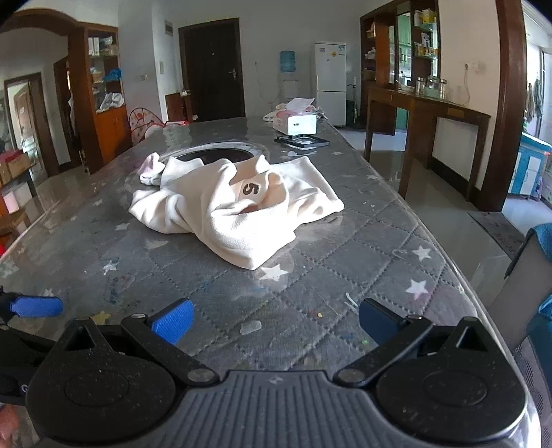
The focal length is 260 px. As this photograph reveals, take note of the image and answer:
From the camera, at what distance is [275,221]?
0.215 metres

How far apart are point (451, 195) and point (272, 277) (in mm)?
2168

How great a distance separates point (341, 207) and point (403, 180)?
1576 millimetres

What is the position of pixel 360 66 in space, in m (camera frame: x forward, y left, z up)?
(3.305, -1.367, 2.842)

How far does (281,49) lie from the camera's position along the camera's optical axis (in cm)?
322.2

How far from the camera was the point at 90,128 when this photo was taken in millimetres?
2320

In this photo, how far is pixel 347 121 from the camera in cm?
370.9

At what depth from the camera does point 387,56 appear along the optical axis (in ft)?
9.178

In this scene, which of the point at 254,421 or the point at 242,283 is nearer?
the point at 254,421

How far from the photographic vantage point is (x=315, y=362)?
0.151 meters

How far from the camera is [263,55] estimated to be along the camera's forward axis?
10.767ft

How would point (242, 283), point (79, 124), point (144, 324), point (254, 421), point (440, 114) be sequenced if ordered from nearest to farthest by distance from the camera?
point (254, 421) → point (144, 324) → point (242, 283) → point (440, 114) → point (79, 124)

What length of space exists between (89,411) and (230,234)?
17.8 cm

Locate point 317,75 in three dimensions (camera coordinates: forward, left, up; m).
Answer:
(3.225, -0.621, 2.477)

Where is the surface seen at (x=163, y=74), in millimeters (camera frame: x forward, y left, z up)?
(2868, 1645, 2418)

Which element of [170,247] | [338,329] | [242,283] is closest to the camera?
[338,329]

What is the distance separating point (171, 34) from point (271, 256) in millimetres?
4546

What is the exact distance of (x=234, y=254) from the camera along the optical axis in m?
0.219

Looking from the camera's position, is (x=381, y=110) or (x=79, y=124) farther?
(x=381, y=110)

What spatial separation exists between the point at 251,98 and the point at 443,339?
14.117ft

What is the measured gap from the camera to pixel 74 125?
8.341ft

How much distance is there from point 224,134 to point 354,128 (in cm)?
361.1

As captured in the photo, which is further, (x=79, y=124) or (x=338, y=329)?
(x=79, y=124)
